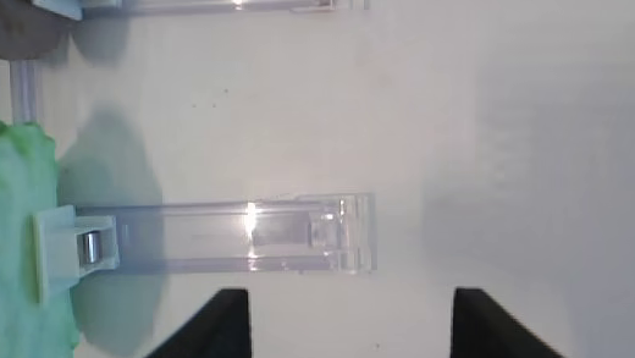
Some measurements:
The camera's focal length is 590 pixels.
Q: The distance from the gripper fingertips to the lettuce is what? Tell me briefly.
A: My estimate: 6.8 inches.
